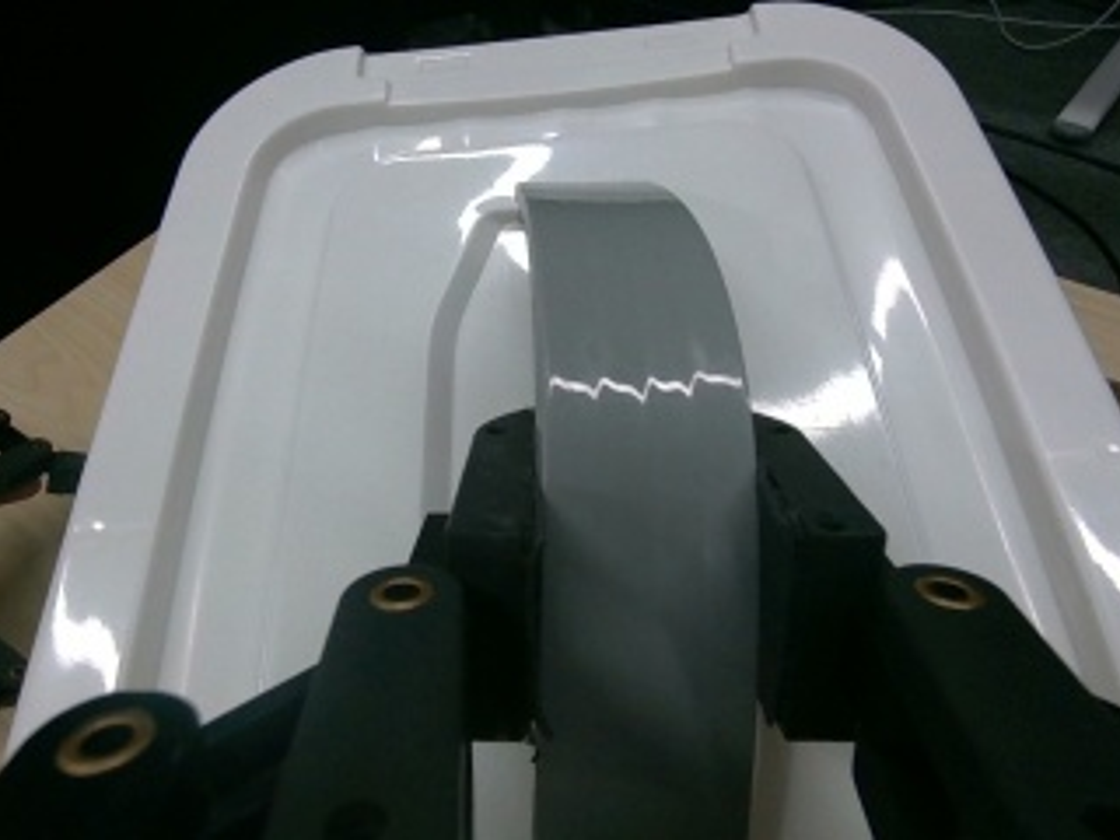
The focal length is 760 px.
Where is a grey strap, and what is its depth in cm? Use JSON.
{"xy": [645, 467], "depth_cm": 7.9}
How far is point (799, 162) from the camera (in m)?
0.16
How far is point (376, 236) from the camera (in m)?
0.17
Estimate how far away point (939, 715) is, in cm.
5.5
